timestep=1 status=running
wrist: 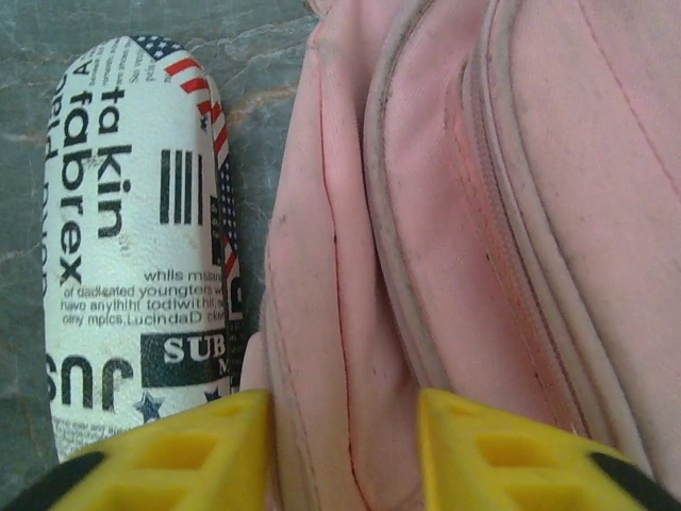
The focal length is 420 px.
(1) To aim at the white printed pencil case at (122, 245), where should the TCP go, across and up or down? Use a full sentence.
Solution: The alignment correction needed for the white printed pencil case at (122, 245) in the tool frame is 6.8 centimetres to the left and 1.9 centimetres up.
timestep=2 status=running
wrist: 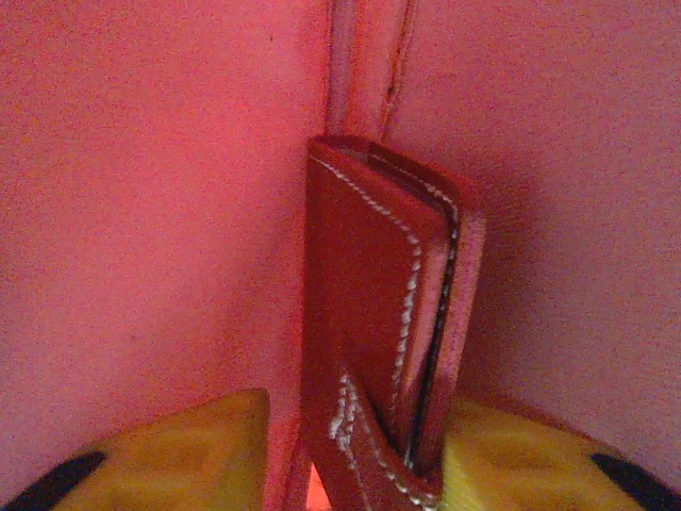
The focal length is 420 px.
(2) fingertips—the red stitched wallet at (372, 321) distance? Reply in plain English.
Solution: Straight-line range from the fingertips to the red stitched wallet at (372, 321): 3.2 centimetres.
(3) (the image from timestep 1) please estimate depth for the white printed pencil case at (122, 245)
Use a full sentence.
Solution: The camera is separated from the white printed pencil case at (122, 245) by 12.5 centimetres.
